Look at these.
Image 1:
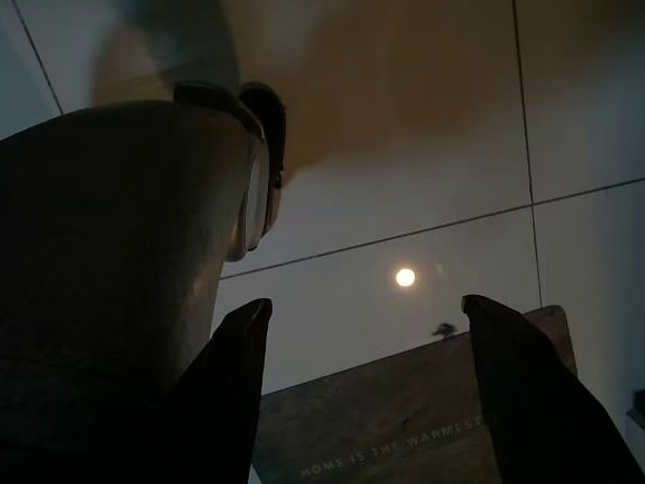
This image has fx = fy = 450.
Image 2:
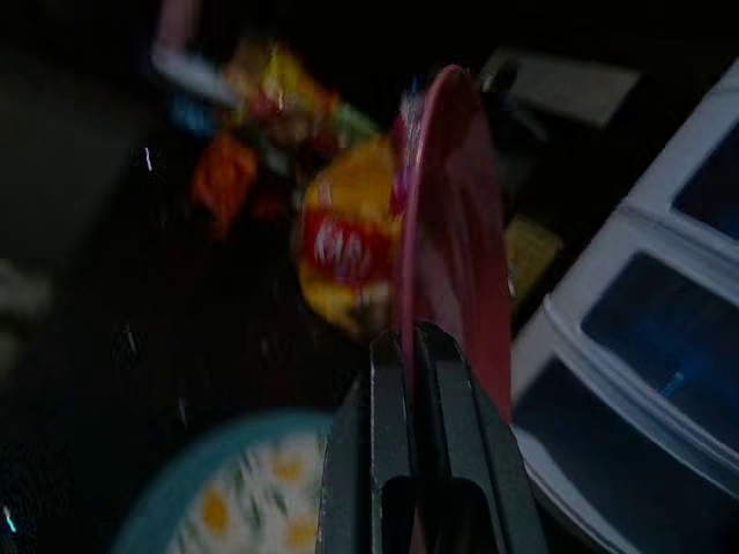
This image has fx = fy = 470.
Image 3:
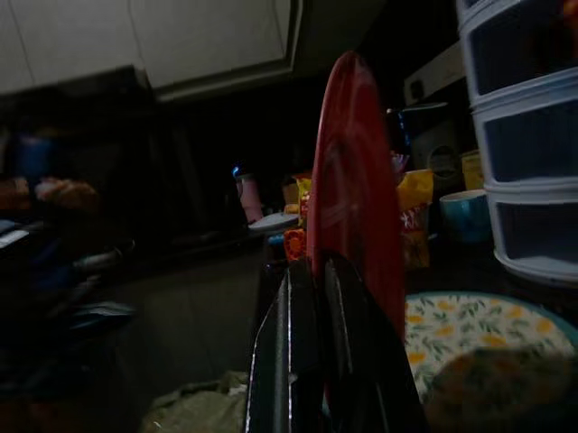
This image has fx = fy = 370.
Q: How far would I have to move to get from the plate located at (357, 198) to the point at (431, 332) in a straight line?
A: 20.6 cm.
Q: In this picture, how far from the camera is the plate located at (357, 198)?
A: 19.5 cm.
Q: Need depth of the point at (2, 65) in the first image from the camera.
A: 54.0 cm.
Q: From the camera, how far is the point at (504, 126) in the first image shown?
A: 57.2 cm.
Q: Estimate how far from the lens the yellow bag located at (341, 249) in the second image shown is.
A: 42.5 cm.
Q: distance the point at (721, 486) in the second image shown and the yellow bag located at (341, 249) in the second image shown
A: 33.0 cm.
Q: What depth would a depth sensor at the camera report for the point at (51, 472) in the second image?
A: 18.8 cm.
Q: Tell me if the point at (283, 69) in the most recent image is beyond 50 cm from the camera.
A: Yes.
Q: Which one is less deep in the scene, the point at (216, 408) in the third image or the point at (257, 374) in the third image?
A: The point at (257, 374) in the third image.
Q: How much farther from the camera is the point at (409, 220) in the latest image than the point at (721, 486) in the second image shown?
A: 27.6 cm.
